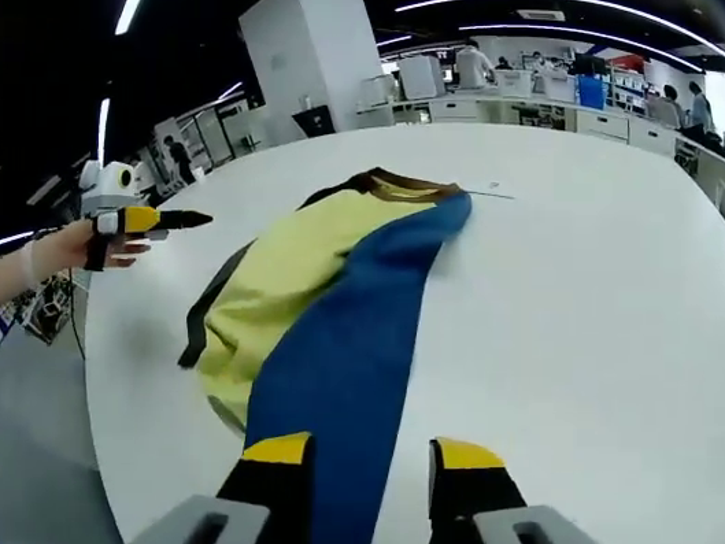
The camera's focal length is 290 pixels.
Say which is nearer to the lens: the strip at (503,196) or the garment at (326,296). the garment
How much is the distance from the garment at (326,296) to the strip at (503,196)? about 28.0 cm
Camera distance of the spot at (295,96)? about 256.0 cm
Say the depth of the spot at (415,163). about 53.4 cm
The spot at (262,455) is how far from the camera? about 8.1 cm
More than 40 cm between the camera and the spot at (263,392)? no
